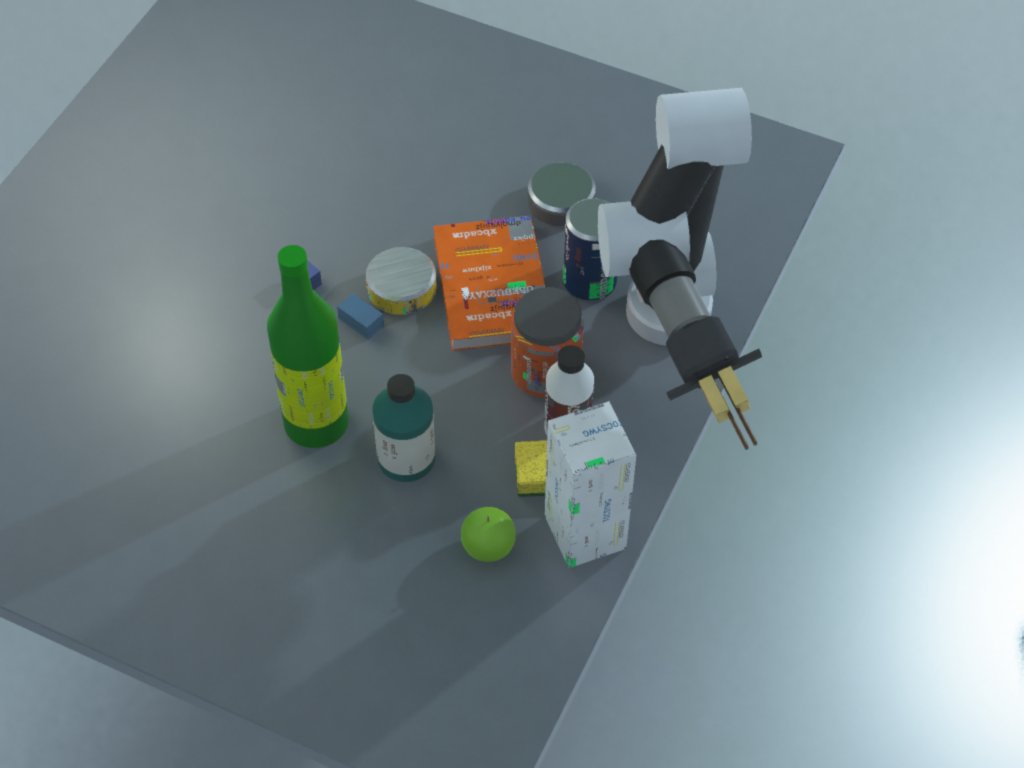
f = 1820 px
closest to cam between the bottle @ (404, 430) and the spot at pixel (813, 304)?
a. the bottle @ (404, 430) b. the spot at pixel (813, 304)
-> a
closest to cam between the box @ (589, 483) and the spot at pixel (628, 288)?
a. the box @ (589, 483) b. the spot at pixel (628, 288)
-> a
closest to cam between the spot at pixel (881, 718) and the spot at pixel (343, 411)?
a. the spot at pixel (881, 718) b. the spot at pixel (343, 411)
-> b
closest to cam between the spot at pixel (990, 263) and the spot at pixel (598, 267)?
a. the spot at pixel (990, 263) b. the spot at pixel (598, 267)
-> b
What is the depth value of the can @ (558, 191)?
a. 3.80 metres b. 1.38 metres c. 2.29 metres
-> c
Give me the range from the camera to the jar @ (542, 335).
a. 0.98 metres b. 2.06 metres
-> b
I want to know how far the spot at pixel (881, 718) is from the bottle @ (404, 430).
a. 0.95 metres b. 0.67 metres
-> a
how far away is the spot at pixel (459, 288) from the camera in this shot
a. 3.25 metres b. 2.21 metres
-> b
